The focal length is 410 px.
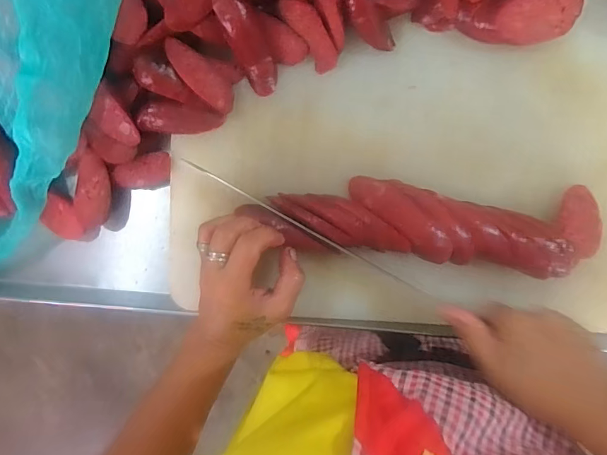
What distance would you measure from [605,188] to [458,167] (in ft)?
0.40

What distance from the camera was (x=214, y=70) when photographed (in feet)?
1.19

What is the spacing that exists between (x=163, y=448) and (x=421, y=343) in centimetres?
25.9

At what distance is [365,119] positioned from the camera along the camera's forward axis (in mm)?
375

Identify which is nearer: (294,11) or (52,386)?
(294,11)

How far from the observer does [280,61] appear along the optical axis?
37.4cm

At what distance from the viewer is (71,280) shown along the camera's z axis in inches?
17.36

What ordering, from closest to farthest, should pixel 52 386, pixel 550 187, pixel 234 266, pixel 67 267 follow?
pixel 234 266 < pixel 550 187 < pixel 67 267 < pixel 52 386

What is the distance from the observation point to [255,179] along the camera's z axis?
0.38 metres

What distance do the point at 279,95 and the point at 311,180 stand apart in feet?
0.28

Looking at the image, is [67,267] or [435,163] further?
[67,267]

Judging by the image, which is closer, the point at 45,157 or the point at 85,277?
the point at 45,157

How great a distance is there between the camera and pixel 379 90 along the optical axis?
1.213 ft

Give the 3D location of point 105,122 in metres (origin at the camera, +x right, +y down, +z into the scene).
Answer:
(-0.184, -0.098, 0.382)

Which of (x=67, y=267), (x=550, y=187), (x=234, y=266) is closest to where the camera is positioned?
(x=234, y=266)

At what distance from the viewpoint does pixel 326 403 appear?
254 millimetres

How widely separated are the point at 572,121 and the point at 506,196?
0.08 metres

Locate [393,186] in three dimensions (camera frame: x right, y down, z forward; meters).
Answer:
(0.076, -0.035, 0.348)

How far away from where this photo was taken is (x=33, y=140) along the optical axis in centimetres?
35.5

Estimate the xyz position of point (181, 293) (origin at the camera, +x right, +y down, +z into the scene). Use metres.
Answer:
(-0.119, 0.065, 0.404)

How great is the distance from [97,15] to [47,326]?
1274 millimetres

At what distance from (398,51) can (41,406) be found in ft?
5.06

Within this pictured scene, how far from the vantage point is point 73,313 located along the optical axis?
4.211ft
